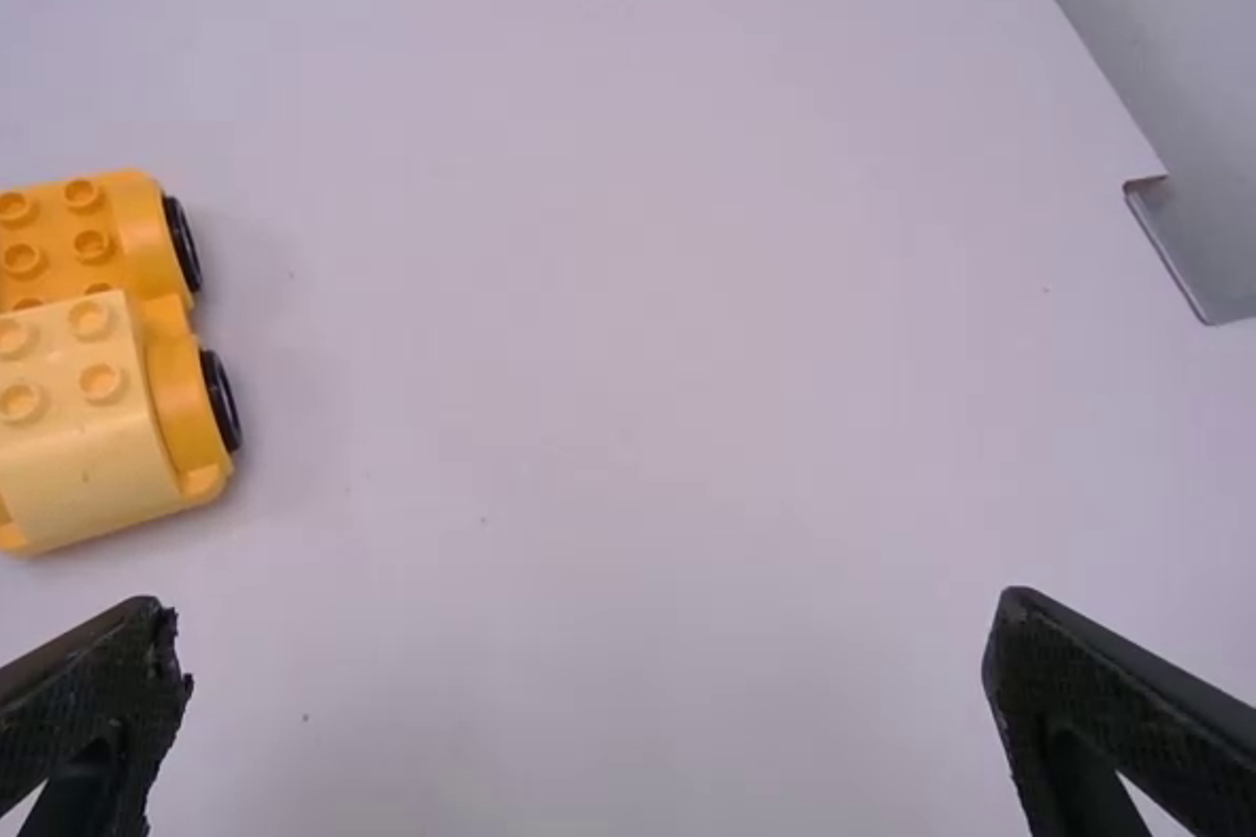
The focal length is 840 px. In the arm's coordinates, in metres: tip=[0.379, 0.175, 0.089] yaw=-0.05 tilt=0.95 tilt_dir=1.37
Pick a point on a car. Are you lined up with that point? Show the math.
Car: at (73, 356)
Where the gripper would land, going straight down: (478, 708)
Gap right in the image: about -0.095 m
Gap up in the image: about 0.066 m
Image right, in the arm's axes = (cos(yaw), sin(yaw)) = (cos(-0.05), sin(-0.05)) = (0.999, -0.050)
Image up, in the arm's axes = (-sin(yaw), cos(yaw)) = (0.050, 0.999)
Move = gap right * image right + gap up * image up = -0.095 * (0.999, -0.050) + 0.066 * (0.050, 0.999) = (-0.092, 0.071) m
Goal = tip + move = (0.379, 0.175) + (-0.092, 0.071) = (0.287, 0.246) m
Length of the move = sqrt((-0.092)^2 + 0.071^2) = 0.116 m
Lined up (within 0.02 m)? 0.116 >= 0.02, so no
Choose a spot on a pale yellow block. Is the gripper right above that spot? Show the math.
Pale yellow block: at (84, 424)
Where the gripper would land, going straight down: (478, 708)
Gap right in the image: about -0.091 m
Gap up in the image: about 0.052 m
Image right, in the arm's axes = (cos(yaw), sin(yaw)) = (cos(-0.05), sin(-0.05)) = (0.999, -0.050)
Image up, in the arm's axes = (-sin(yaw), cos(yaw)) = (0.050, 0.999)
Move = gap right * image right + gap up * image up = -0.091 * (0.999, -0.050) + 0.052 * (0.050, 0.999) = (-0.088, 0.056) m
Goal = tip + move = (0.379, 0.175) + (-0.088, 0.056) = (0.291, 0.231) m
Length of the move = sqrt((-0.088)^2 + 0.056^2) = 0.104 m
Lined up (within 0.02 m)? 0.104 >= 0.02, so no
